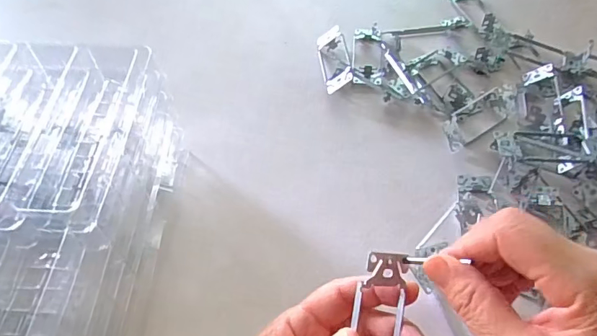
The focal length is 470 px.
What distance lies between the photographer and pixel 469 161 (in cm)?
48.9

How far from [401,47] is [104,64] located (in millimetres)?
353

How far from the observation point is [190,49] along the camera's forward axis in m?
0.600

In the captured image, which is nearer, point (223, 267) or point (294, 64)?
point (223, 267)

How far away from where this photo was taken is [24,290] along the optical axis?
30.5 cm

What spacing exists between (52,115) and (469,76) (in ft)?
1.478

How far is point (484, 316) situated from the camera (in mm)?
225

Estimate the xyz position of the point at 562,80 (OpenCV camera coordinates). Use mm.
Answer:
(313, -104, 551)

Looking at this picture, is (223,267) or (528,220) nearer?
(528,220)

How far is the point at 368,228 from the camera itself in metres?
0.443

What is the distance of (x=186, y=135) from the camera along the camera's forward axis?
0.514m

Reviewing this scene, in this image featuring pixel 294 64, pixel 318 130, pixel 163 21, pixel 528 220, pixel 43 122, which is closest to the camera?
pixel 528 220

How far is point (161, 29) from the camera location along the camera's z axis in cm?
63.0

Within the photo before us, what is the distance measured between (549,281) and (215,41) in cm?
51.1

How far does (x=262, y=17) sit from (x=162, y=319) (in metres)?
0.426

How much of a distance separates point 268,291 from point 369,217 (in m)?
0.121

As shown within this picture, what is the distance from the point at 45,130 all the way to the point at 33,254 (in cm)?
11.9

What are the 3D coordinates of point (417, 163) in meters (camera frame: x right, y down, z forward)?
(0.127, -0.005, 0.494)

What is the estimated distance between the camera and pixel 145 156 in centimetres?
41.4

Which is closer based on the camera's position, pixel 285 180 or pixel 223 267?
pixel 223 267

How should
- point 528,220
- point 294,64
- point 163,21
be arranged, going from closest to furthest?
1. point 528,220
2. point 294,64
3. point 163,21

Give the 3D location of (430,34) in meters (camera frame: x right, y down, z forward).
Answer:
(0.170, -0.172, 0.599)

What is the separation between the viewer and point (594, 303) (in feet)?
0.643
